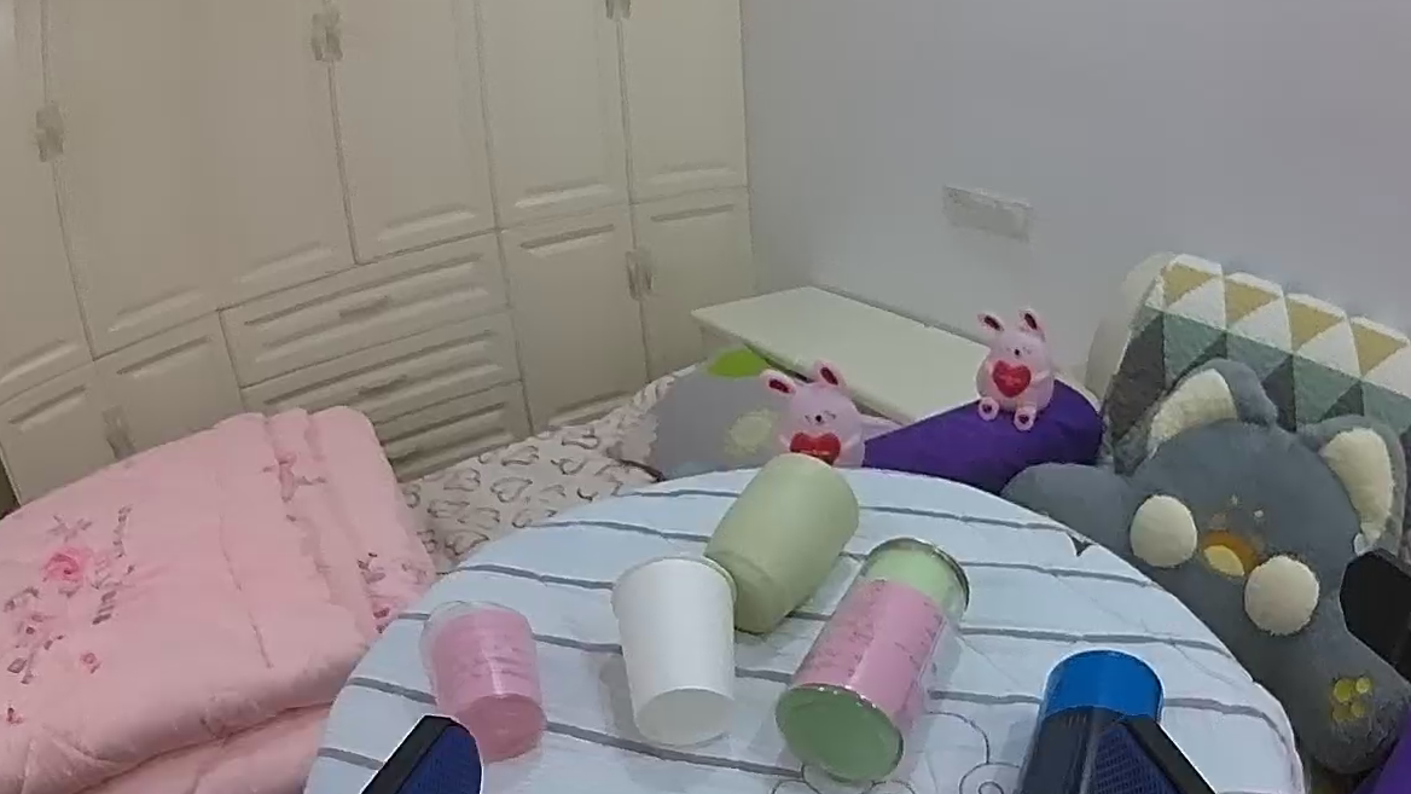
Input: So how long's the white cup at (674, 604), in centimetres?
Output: 10.2 centimetres
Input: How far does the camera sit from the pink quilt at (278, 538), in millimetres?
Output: 892 millimetres
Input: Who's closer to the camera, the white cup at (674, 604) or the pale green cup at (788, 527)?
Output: the white cup
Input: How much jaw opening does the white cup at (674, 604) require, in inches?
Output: 2.3 inches
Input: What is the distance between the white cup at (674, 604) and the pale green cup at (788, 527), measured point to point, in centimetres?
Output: 9.7 centimetres
